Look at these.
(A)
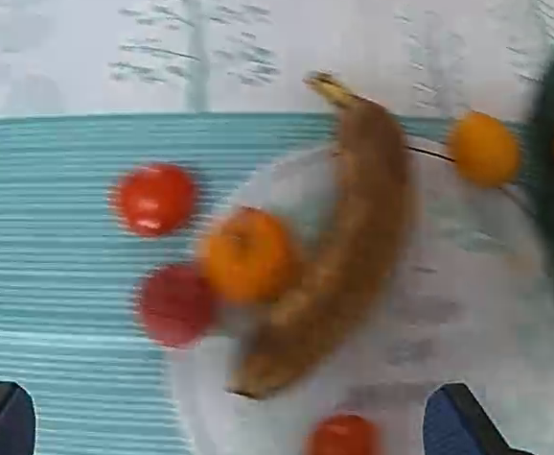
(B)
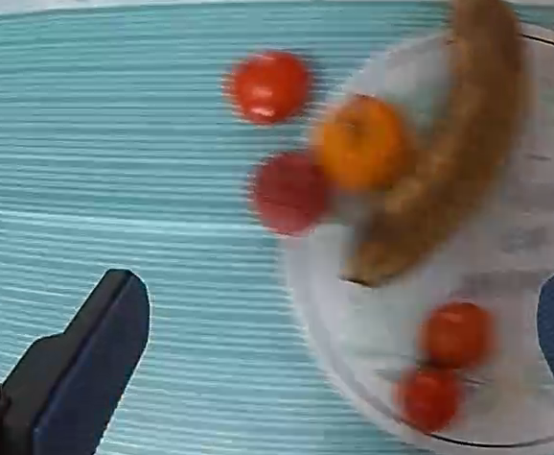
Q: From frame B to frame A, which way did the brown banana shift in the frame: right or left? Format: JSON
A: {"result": "left"}
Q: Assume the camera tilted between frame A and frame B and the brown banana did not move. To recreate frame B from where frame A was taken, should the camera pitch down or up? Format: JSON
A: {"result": "down"}
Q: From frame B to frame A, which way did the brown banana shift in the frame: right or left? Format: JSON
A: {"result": "left"}
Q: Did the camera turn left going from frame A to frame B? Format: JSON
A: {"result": "yes"}
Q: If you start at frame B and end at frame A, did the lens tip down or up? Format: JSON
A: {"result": "up"}
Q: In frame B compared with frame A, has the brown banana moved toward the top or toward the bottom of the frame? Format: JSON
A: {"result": "toward the top"}
